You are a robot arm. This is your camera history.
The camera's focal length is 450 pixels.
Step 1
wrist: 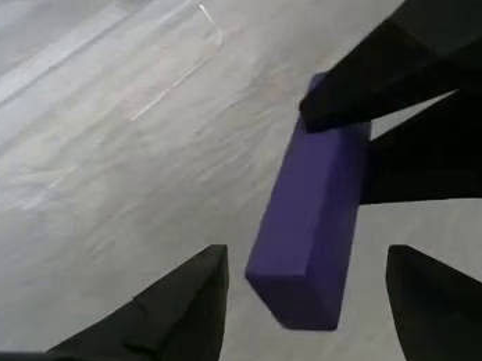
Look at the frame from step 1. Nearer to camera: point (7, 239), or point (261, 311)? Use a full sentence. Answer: For point (7, 239) versus point (261, 311), closer to the camera is point (7, 239).
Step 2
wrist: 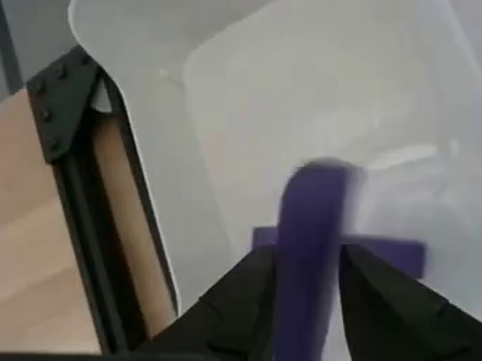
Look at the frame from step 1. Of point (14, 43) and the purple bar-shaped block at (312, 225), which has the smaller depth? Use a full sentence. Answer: The nearer to the camera, of point (14, 43) and the purple bar-shaped block at (312, 225), is the purple bar-shaped block at (312, 225).
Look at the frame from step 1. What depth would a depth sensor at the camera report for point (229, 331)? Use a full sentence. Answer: From the lens, point (229, 331) is about 27.8 cm away.
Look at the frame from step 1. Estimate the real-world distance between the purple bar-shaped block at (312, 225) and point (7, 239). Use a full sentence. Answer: The vector from the purple bar-shaped block at (312, 225) to point (7, 239) has a length of 19.0 cm.
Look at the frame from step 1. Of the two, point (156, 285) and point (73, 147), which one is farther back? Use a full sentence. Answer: Between point (156, 285) and point (73, 147), the more distant from the lens is point (73, 147).
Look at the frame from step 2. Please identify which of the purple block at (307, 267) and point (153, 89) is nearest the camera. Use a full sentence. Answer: Comparing how far the purple block at (307, 267) and point (153, 89) are from the camera, the nearer is the purple block at (307, 267).
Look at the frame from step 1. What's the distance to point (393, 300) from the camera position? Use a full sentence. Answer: Point (393, 300) appears at a camera distance of 9.8 cm.
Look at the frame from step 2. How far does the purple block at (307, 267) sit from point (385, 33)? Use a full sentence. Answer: Between point (385, 33) and the purple block at (307, 267), the distance is 15.7 cm.
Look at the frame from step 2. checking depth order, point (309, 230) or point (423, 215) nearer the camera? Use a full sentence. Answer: Depth-wise, of point (309, 230) and point (423, 215), the nearer is point (309, 230).
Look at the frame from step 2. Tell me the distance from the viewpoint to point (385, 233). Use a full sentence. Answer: The camera sees point (385, 233) at a depth of 21.4 cm.
